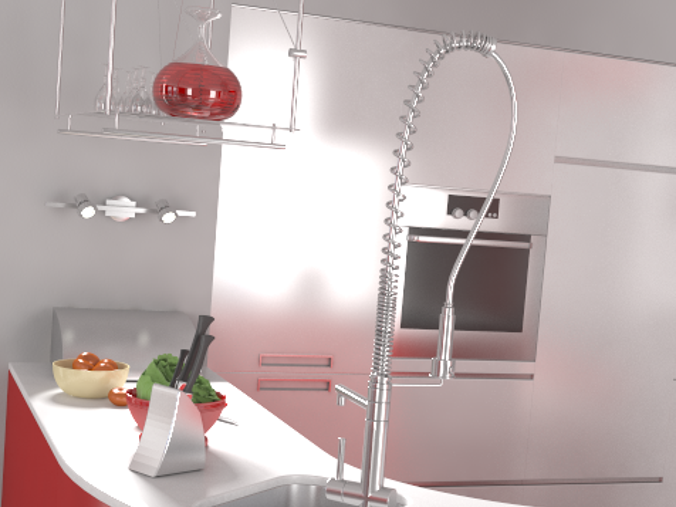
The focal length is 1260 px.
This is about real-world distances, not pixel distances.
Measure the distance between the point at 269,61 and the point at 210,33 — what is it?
309 millimetres

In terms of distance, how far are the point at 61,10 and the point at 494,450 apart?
2.09 metres

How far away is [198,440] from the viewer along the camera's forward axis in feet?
8.79

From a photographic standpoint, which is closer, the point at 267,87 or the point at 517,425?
the point at 267,87

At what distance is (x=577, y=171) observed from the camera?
14.7 ft

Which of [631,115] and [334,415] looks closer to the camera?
[334,415]

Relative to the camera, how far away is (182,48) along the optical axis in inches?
157

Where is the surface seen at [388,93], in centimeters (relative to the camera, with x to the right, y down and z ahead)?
(17, -53, 422)

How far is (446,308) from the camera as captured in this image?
7.24 feet

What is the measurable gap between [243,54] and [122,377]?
1.18 m

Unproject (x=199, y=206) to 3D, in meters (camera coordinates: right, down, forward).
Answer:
(-0.44, -0.15, 4.04)

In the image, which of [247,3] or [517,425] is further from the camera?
[517,425]

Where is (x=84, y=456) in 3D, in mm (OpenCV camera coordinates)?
(-546, 440, 2752)

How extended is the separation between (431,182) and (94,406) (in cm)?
151

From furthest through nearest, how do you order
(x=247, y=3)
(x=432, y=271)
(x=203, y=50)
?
(x=432, y=271), (x=247, y=3), (x=203, y=50)

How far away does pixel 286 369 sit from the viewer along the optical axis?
4182mm

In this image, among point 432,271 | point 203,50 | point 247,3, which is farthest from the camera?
point 432,271

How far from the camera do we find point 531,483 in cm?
454

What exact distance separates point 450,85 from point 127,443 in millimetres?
1918

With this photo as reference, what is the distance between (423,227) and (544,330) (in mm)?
607

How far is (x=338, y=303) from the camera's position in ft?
13.9

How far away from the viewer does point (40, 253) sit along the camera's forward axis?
12.8 feet

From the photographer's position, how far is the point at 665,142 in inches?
181
